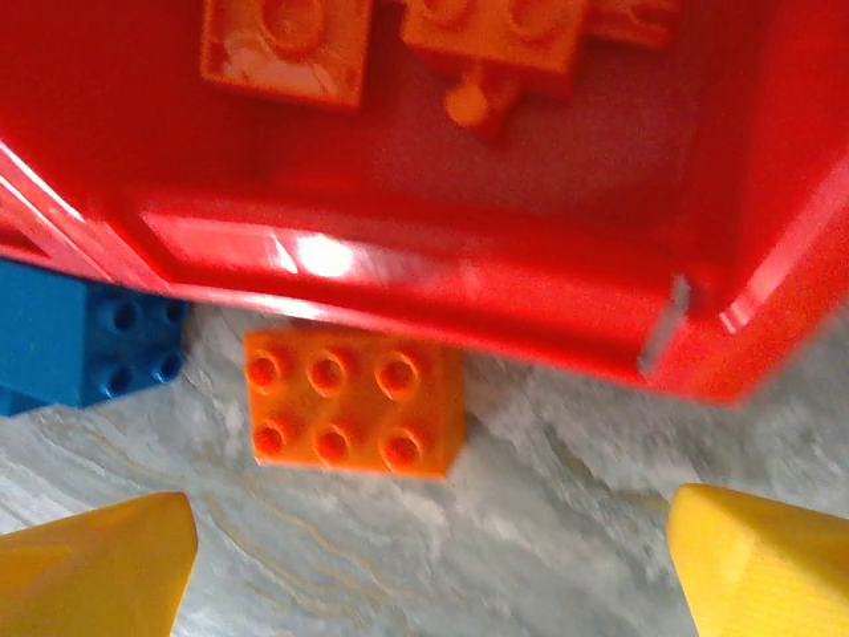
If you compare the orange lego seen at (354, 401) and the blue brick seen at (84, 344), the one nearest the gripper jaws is the orange lego.
